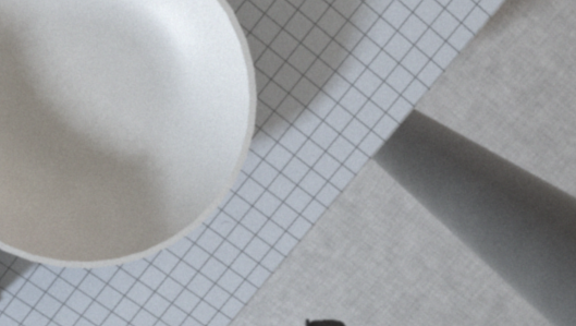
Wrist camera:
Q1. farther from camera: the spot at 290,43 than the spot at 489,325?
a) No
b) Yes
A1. a

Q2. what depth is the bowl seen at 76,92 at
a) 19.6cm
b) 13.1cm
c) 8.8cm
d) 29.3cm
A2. d

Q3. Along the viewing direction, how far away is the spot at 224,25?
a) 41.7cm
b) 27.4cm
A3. b

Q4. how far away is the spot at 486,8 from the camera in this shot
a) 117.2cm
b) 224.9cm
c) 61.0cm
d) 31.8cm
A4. d

